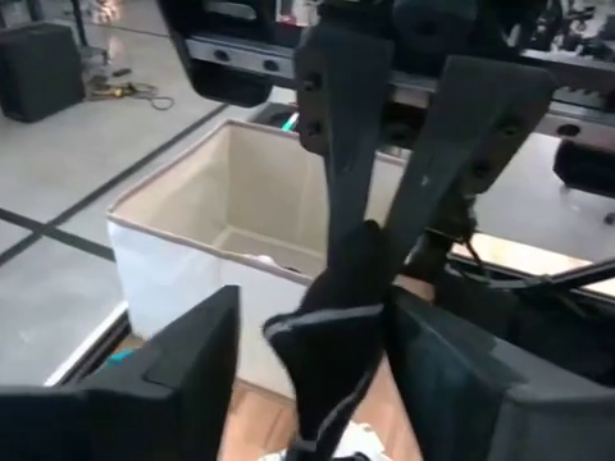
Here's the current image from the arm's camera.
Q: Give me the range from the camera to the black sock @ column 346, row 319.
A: I'd estimate 10.4 cm.
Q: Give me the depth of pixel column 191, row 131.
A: 308.3 cm, roughly.
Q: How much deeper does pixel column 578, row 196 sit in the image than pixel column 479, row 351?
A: I'd say 270.9 cm.
